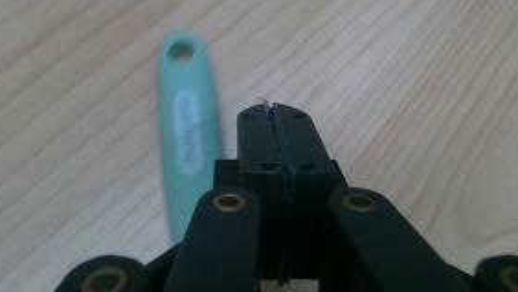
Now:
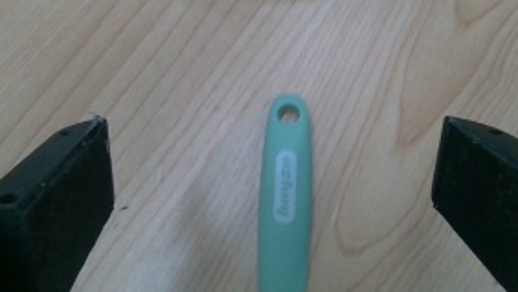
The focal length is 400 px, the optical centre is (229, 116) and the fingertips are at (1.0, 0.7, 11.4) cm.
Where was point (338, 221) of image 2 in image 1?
[462, 200]
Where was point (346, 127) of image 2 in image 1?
[480, 97]
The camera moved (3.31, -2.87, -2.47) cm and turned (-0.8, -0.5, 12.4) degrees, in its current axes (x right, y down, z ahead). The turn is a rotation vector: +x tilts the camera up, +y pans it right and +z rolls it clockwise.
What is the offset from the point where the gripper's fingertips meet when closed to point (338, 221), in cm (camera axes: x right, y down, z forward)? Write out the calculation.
Match in image 1: (462, 200)
Lens distortion: small
Without the rotation = (462, 200) rotated by (0.8, 0.5, -12.4) degrees = (478, 142)
Shift in x = 478 − 338 = 140 px
Pixels from centre = 478 − 229 = 249 px
Depth = (focal length × move right − pixels from centre × move ahead) / shift = (400 × 3.31 − 249 × (-2.47)) / 140 = (1324 − (-615.03)) / 140 = 1939.03 / 140 = 13.9 cm
Right of the camera = (x − centre x) × depth / focal length = (338 − 229) × 13.9 / 400 = 3.8 cm
Down from the camera = (y − centre y) × depth / focal length = (221 − 116) × 13.9 / 400 = 3.6 cm
Offset = (right, down, depth) − fingertips = (3.8, 3.6, 13.9) − (1.0, 0.7, 11.4) = (2.8, 2.9, 2.5) cm
Between the fingers? no
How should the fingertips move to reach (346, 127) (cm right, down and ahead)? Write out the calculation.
Match in image 1: (480, 97)
Lens distortion: small
Without the rotation = (480, 97) rotated by (0.8, 0.5, -12.4) degrees = (475, 37)
Shift in x = 475 − 346 = 129 px
Pixels from centre = 475 − 229 = 246 px
Depth = (focal length × move right − pixels from centre × move ahead) / shift = (400 × 3.31 − 246 × (-2.47)) / 129 = (1324 − (-607.62)) / 129 = 1931.62 / 129 = 15.0 cm
Right of the camera = (x − centre x) × depth / focal length = (346 − 229) × 15.0 / 400 = 4.4 cm
Down from the camera = (y − centre y) × depth / focal length = (127 − 116) × 15.0 / 400 = 0.4 cm
Offset = (right, down, depth) − fingertips = (4.4, 0.4, 15.0) − (1.0, 0.7, 11.4) = (3.4, -0.3, 3.6) cm
Between the fingers? no
